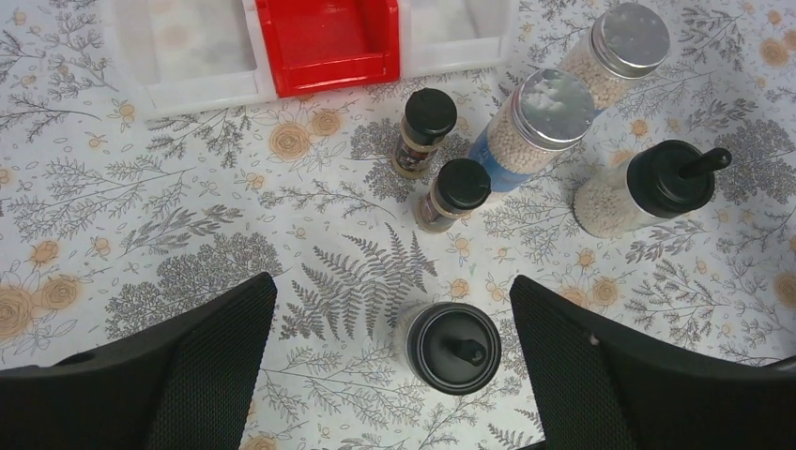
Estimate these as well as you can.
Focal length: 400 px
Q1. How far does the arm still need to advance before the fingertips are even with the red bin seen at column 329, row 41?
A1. 34.6 cm from the fingertips.

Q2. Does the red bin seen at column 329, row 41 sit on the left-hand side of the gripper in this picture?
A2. Yes.

